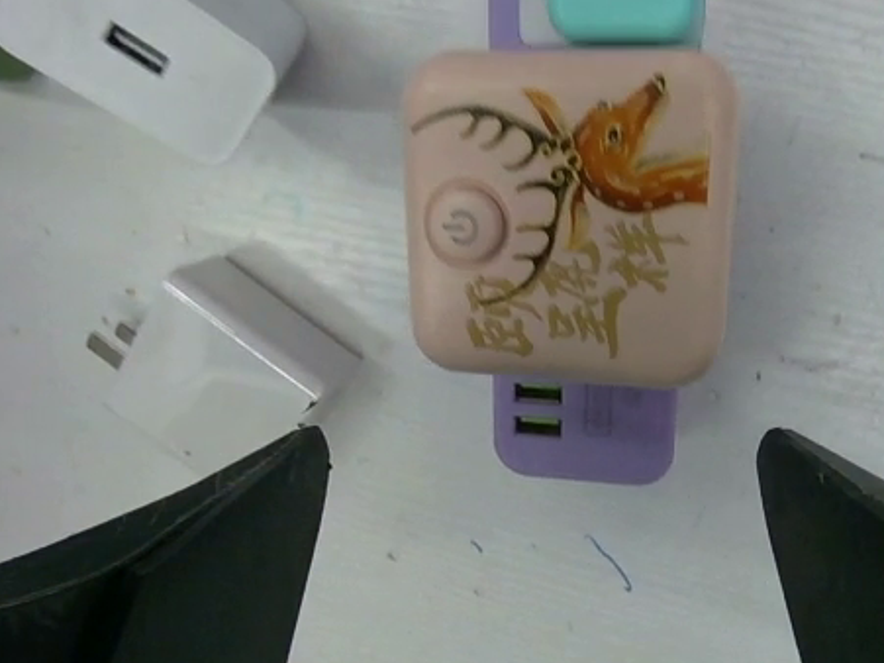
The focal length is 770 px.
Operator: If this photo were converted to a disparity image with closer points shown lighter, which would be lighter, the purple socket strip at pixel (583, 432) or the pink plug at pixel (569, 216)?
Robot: the pink plug
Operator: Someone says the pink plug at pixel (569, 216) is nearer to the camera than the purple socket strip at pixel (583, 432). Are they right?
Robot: yes
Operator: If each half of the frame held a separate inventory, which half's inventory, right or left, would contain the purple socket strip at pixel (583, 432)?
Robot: right
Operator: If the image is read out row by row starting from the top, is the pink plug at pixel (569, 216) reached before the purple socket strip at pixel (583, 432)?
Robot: yes
